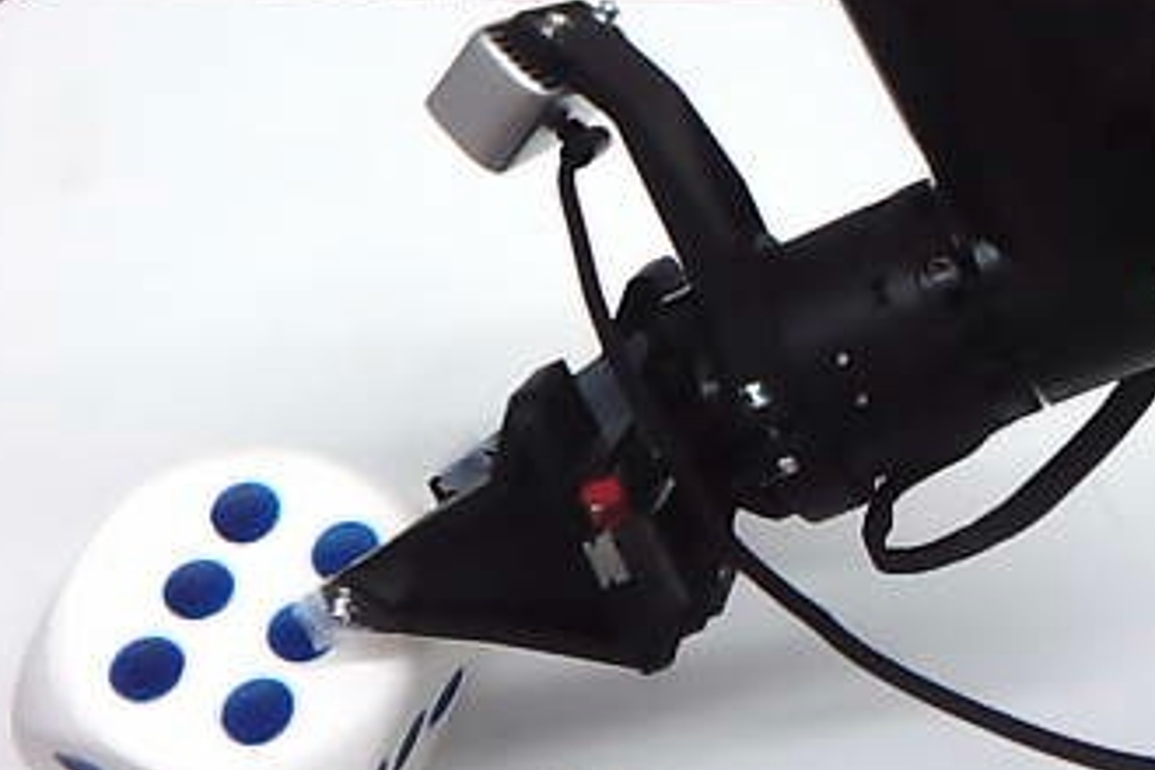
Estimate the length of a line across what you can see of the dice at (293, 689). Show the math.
Actual size ≈ 9.3 cm
Endpoints: (66, 580), (429, 755)
Size in pixels = sqrt((429 - 66)^2 + (755 - 580)^2) = 403 px
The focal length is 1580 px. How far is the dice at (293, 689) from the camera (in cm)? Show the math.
Depth = focal length * actual size / size in pixels = 1580 * 9.3 / 403 = 36.5 cm
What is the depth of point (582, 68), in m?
0.33
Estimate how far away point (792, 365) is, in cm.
30.5
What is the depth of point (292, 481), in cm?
37.3
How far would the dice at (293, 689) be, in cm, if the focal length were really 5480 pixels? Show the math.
Depth = focal length * actual size / size in pixels = 5480 * 9.3 / 403 = 126.5 cm
